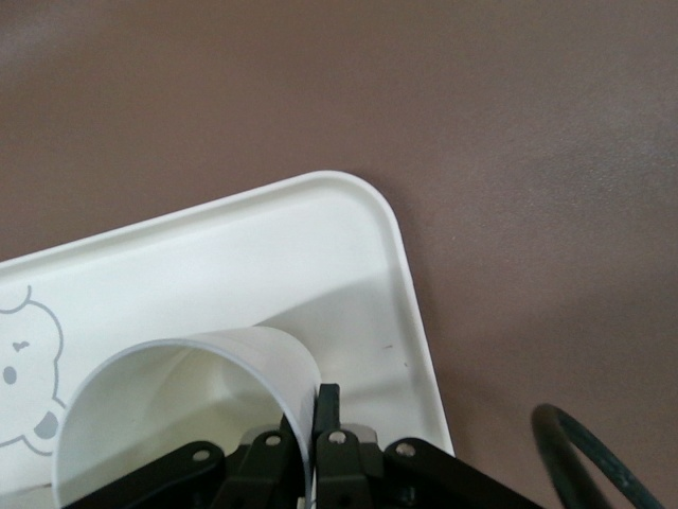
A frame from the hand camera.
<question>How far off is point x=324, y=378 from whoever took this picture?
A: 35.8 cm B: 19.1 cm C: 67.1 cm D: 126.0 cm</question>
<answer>B</answer>
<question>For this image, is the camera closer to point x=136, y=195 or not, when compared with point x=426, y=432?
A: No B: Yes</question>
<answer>A</answer>
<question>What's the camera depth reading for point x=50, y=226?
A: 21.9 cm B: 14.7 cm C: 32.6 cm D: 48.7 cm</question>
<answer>A</answer>
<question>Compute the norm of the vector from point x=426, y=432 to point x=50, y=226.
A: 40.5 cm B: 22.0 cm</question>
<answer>B</answer>
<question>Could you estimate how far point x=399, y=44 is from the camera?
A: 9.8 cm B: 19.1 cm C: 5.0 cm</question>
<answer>B</answer>
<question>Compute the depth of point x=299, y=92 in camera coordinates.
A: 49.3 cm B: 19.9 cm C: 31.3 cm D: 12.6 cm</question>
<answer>B</answer>
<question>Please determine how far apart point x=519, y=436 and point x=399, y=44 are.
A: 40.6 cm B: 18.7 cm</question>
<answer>B</answer>
